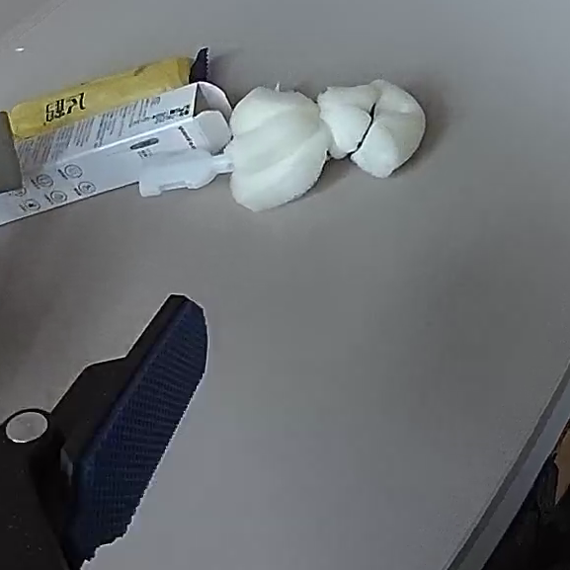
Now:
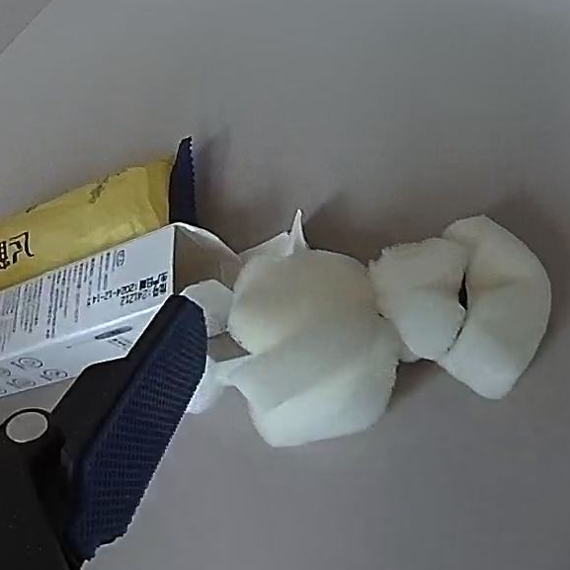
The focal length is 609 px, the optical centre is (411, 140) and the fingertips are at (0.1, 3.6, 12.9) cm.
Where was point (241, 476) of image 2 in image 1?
[218, 231]
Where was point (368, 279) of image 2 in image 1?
[316, 103]
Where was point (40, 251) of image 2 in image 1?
[92, 104]
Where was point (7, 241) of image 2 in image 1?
[64, 99]
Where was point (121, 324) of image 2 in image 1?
[151, 136]
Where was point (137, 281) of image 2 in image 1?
[168, 110]
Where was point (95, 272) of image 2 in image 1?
[136, 109]
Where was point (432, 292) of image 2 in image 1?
[353, 107]
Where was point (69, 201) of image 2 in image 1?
[116, 77]
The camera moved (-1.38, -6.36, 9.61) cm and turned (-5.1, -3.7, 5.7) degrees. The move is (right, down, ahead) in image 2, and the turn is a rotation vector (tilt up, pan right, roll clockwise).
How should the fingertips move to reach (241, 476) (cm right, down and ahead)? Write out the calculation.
Same point in image 1: (218, 231)
Lens distortion: too large to triangulate
Estimated depth ≈ 13.5 cm
Right of the camera ≈ -4.4 cm
Down from the camera ≈ 8.7 cm
From the fingertips = (right, down, depth) - fingertips = (-4.4, 8.7, 13.5) - (0.1, 3.6, 12.9) = (-4.5, 5.1, 0.6) cm
If I closed now, would that point be between the fingertips? no
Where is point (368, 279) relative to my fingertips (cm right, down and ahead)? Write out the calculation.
Same point in image 1: (316, 103)
Lens distortion: small
Corrected for the turn = (316, 103) rotated by (5.1, 3.7, -5.7) degrees = (349, 56)
Shift in y = 56 - 279 = -223 px
Pixels from centre = 56 - 140 = -84 px
Depth = (focal length * move down - pixels from centre * move ahead) / shift = (609 * (-6.36) - (-84) * 9.61) / (-223) = (-3873.24 - (-807.24)) / (-223) = -3066 / (-223) = 13.7 cm
Right of the camera = (x - centre x) * depth / focal length = (368 - 411) * 13.7 / 609 = -1.0 cm
Down from the camera = (y - centre y) * depth / focal length = (279 - 140) * 13.7 / 609 = 3.1 cm
From the fingertips = (right, down, depth) - fingertips = (-1.0, 3.1, 13.7) - (0.1, 3.6, 12.9) = (-1.1, -0.5, 0.8) cm
If I closed now, would that point be between the fingertips? maybe
